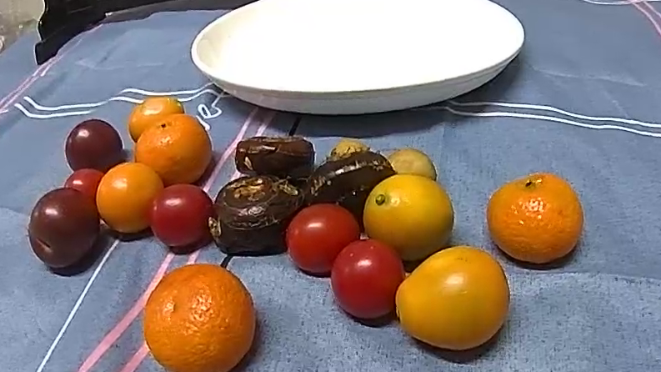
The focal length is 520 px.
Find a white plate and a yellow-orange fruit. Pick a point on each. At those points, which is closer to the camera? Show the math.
White plate: pixel (358, 45), depth: about 40.8 cm
Yellow-orange fruit: pixel (453, 295), depth: about 17.4 cm
Depths: 17.4 < 40.8
Closer to the camera: yellow-orange fruit
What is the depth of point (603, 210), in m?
0.24
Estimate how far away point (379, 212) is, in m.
0.21
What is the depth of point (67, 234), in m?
0.23
